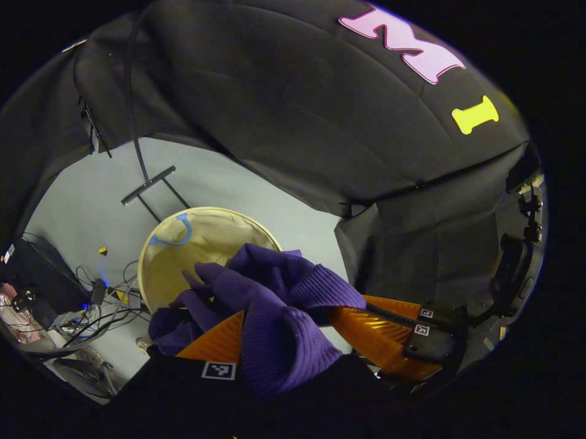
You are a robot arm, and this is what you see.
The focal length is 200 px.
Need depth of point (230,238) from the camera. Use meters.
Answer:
Around 0.519 meters
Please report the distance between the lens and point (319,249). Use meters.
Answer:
Around 1.095 meters
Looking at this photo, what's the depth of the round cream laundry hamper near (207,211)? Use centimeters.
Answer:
Around 43.4 centimeters
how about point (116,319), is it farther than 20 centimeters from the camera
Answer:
Yep
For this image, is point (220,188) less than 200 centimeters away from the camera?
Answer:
Yep
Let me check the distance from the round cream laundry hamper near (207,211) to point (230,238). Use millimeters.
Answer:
Around 124 millimeters
